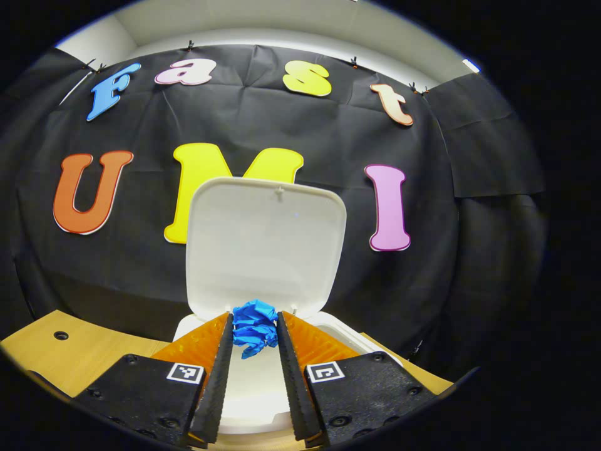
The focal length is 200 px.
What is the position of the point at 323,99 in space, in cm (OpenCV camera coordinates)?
(9.8, -45.2, 52.4)

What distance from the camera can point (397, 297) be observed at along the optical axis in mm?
568

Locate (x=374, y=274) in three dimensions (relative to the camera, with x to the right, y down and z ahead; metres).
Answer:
(0.237, 0.168, 0.580)

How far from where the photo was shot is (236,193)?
20.9 cm

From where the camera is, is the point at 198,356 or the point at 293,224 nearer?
the point at 198,356

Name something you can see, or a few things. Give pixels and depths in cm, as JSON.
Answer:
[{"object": "blue crumpled paper", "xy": [254, 329], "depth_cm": 11.8}]

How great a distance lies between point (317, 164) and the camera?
507mm

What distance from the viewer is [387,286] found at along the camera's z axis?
1.895ft

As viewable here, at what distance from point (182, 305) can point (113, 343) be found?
0.930 feet

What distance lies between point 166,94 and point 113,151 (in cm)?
26.7

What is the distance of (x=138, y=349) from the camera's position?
29.7 cm

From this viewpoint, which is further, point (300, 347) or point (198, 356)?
point (300, 347)

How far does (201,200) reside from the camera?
0.196m

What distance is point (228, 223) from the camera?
0.210 metres

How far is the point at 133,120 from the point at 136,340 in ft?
2.471

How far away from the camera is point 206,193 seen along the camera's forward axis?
19.7cm

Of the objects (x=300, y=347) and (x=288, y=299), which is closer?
(x=300, y=347)

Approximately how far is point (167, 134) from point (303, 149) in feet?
1.225
